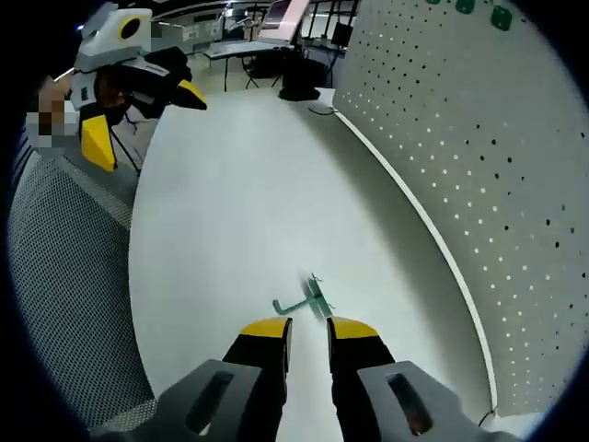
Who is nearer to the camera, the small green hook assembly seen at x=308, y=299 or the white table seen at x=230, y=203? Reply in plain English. Of the small green hook assembly seen at x=308, y=299 and the white table seen at x=230, y=203, the one in front from the camera's view is the small green hook assembly.
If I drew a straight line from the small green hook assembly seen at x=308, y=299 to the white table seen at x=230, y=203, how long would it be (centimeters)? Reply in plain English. The white table seen at x=230, y=203 lies at a distance from the small green hook assembly seen at x=308, y=299 of about 13.2 centimeters.
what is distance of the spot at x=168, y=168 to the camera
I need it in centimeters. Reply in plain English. The spot at x=168, y=168 has a depth from the camera of 21.9 centimeters.
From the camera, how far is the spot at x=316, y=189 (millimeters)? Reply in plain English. The distance between the lens and the spot at x=316, y=189 is 237 millimeters.
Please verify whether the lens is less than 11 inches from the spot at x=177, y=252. yep
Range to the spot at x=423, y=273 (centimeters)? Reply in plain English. The camera is separated from the spot at x=423, y=273 by 19.6 centimeters.
